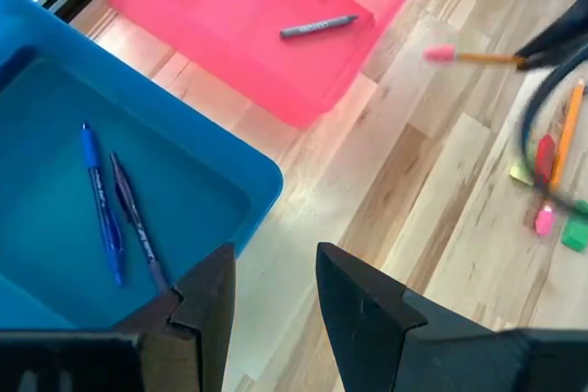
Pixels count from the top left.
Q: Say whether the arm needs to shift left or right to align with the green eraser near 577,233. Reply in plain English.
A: Confirmed: right.
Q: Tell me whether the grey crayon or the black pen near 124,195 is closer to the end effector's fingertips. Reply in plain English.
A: Closer one's the black pen.
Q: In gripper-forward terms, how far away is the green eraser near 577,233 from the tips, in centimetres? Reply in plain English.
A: That'd be 21.2 centimetres.
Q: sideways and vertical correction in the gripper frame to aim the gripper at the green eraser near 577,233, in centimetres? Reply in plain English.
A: Go 30.8 centimetres right and 9.2 centimetres down.
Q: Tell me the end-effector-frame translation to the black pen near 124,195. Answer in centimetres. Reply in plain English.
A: You'd move 11.3 centimetres left, 4.0 centimetres down and 17.6 centimetres forward.
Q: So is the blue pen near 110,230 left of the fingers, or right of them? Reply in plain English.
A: Left for the blue pen near 110,230.
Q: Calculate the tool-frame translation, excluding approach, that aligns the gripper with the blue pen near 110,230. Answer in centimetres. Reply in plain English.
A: In the tool frame, pointing the fingers straight at the blue pen near 110,230 calls for a shift of 12.2 centimetres left and 6.4 centimetres down.
